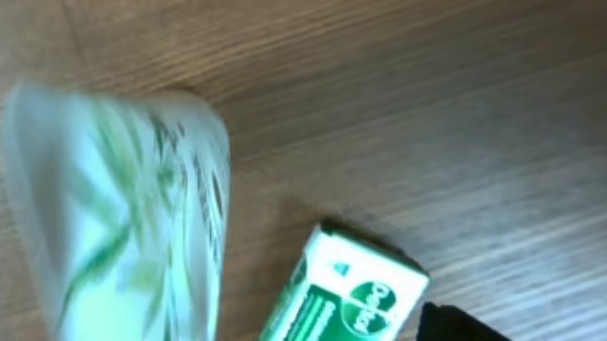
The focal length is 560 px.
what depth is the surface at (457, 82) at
~28.9 cm
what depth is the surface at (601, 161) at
~31.1 cm
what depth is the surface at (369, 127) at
~28.6 cm
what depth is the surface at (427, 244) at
~30.5 cm
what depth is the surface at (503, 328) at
~32.2 cm
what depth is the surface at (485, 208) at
~30.6 cm
